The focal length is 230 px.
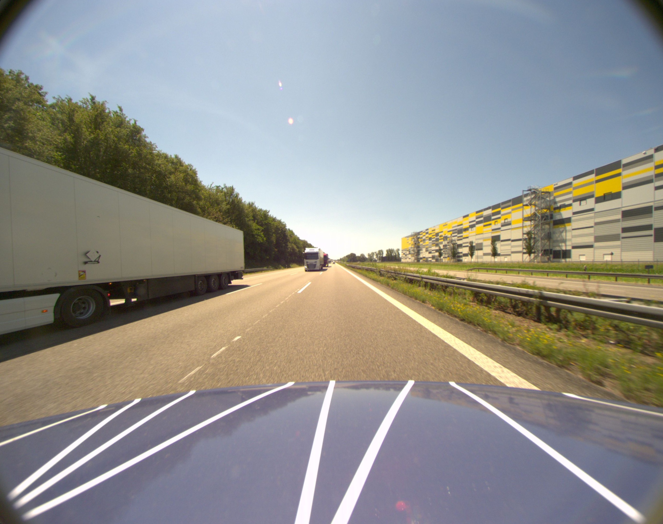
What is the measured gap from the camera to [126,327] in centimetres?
643

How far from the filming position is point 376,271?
24.1m

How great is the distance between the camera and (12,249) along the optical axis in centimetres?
480

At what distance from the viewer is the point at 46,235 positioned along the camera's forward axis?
5359mm

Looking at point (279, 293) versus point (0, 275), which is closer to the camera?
point (0, 275)

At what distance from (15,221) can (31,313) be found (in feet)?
6.49

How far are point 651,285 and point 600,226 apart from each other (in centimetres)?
7662

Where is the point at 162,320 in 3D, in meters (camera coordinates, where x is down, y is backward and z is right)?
(1.72, -7.16, -5.24)

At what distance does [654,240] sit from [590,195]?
20.8 metres

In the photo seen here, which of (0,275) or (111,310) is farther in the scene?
(111,310)

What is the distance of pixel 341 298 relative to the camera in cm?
1045

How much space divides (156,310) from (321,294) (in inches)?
265

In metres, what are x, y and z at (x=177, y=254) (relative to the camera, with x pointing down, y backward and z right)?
(-0.42, -9.91, -6.60)

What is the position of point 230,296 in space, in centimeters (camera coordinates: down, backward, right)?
(163, -1208, -533)

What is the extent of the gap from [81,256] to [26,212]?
4.65ft

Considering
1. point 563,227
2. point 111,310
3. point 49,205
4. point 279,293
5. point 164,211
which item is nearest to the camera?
point 49,205

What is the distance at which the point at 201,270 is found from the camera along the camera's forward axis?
11.6 metres

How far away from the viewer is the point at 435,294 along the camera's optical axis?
10.7 m

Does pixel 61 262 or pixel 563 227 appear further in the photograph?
pixel 563 227

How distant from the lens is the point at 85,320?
254 inches

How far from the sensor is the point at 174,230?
9.75 metres

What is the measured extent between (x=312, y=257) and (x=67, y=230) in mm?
35385

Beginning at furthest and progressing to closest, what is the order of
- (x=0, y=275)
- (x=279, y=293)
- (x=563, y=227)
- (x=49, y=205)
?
(x=563, y=227), (x=279, y=293), (x=49, y=205), (x=0, y=275)
